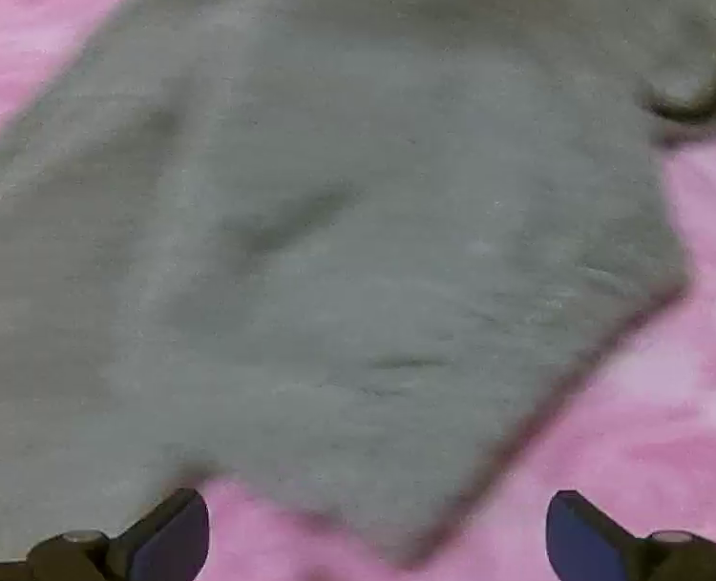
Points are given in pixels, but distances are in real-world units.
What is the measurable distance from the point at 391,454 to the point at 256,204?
0.317 feet

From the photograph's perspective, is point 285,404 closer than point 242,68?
Yes

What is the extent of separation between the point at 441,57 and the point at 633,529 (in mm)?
174

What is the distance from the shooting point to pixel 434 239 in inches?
8.85

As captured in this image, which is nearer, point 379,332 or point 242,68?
point 379,332

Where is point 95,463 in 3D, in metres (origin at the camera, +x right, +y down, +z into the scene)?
(-0.086, 0.055, 0.218)

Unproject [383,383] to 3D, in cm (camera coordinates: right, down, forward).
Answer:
(0.7, 2.7, 20.9)

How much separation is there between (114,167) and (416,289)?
4.94 inches

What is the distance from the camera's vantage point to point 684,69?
226 mm

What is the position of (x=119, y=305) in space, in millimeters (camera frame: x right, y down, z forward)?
(-81, 4, 236)

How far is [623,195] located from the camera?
0.733 feet

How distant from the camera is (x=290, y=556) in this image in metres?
0.20

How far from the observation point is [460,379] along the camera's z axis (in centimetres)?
20.6

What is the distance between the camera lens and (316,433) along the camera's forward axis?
20.8 cm

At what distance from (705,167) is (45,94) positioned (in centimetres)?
26.6

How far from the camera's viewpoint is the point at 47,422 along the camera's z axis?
226 mm

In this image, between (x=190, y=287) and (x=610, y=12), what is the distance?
0.602ft

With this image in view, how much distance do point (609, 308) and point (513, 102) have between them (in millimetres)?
80

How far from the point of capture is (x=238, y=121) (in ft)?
0.83

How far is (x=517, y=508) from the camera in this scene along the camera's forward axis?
0.646ft
